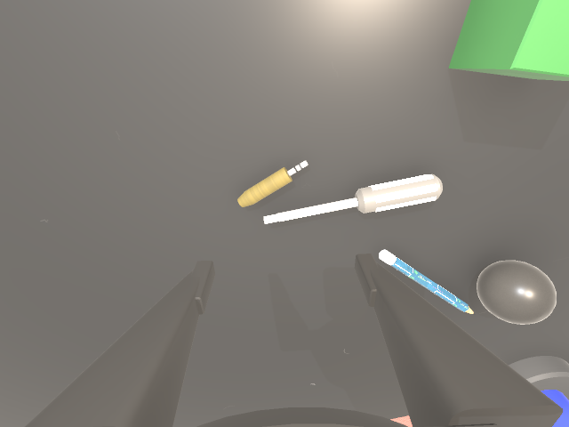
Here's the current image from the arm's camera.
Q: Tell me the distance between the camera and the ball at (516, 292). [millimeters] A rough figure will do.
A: 192
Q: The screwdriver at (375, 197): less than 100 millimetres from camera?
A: no
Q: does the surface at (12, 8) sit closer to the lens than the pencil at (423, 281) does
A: yes
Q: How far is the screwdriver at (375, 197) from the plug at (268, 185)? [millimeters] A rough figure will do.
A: 68
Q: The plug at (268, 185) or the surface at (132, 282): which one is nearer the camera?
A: plug at (268, 185)
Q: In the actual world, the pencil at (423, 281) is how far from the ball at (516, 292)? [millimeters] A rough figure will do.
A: 58
